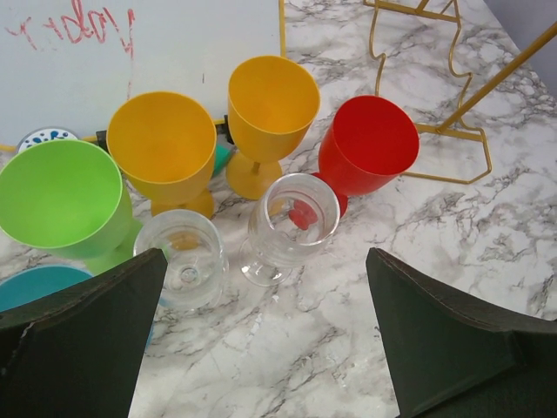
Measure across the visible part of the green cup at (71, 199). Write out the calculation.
Physical size: about 8.4 cm
Edge pixels: (49, 253), (94, 145)
Apparent size = sqrt((94 - 49)^2 + (253 - 145)^2) = 117 px
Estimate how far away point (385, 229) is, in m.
0.464
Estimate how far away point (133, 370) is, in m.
0.117
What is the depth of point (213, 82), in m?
0.411
